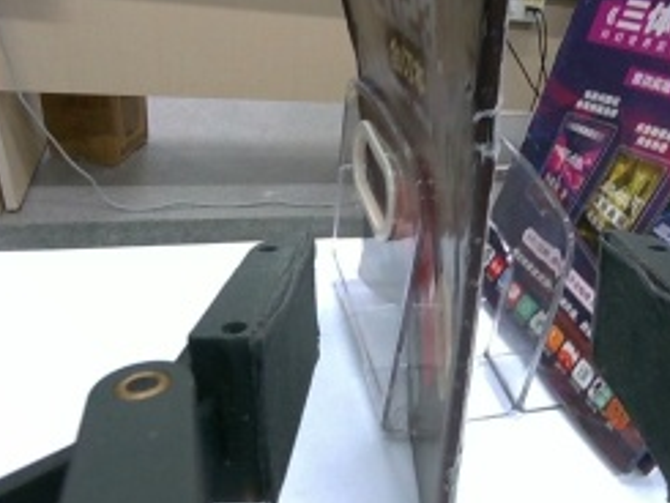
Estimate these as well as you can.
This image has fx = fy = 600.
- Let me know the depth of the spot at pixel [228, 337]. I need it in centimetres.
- 7.3 centimetres
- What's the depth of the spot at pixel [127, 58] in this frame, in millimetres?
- 1464 millimetres
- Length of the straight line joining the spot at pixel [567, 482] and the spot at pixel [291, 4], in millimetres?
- 1378 millimetres
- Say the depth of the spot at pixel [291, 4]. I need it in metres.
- 1.446 metres
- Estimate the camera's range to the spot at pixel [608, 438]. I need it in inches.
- 11.9 inches
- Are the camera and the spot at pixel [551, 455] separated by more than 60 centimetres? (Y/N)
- N
